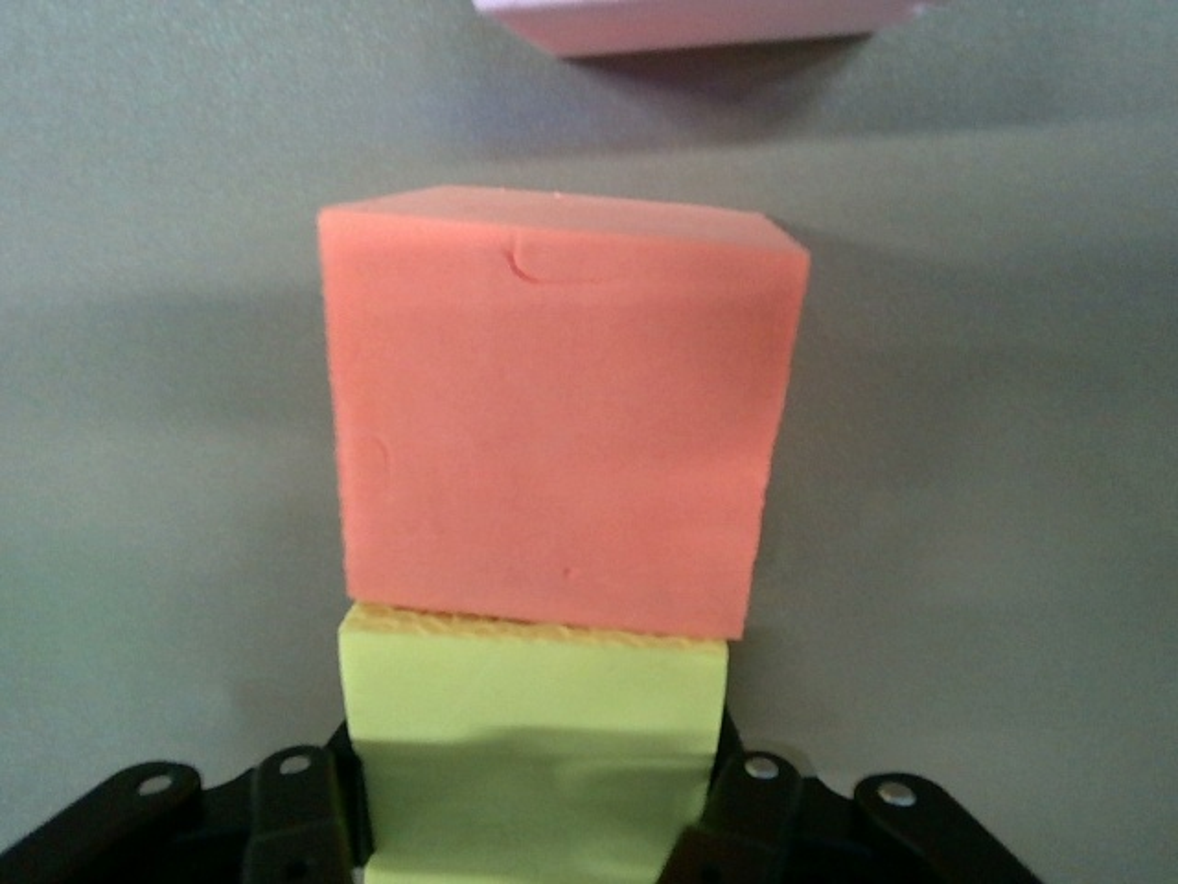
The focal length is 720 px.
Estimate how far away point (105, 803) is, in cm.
10.1
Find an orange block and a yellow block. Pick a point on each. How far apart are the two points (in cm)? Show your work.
Orange block: at (562, 367), depth ≈ 9.2 cm
Yellow block: at (538, 754), depth ≈ 10.9 cm
Offset in the image plane ≈ 5.7 cm
Depth offset = 10.9 − 9.2 = 1.7 cm
Total distance = √(offset in the image plane² + depth offset²) = √(5.7² + 1.7²) = 5.9 cm
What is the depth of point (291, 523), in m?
0.17
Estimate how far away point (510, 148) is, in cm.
13.5
